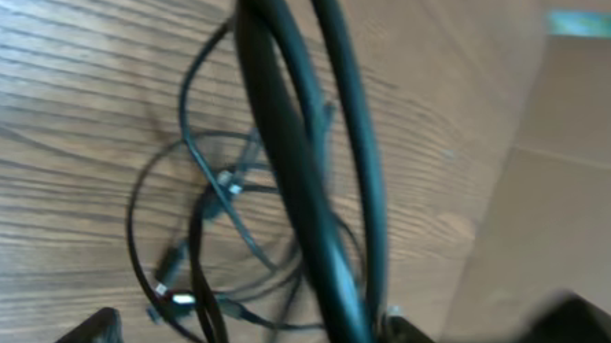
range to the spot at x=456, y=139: 64.2 cm.
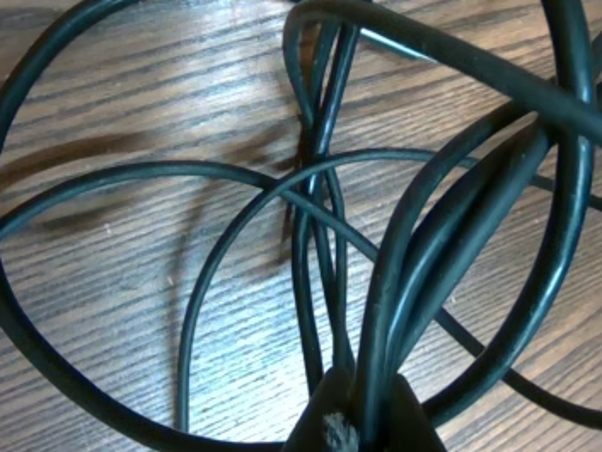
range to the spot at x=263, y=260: 17.1 cm.
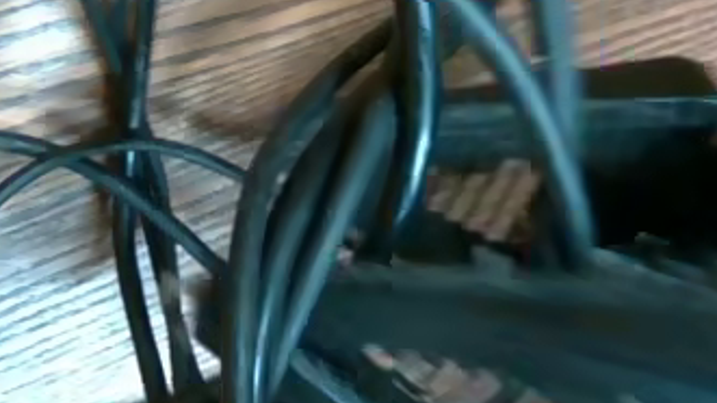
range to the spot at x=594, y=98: 12.9 cm.
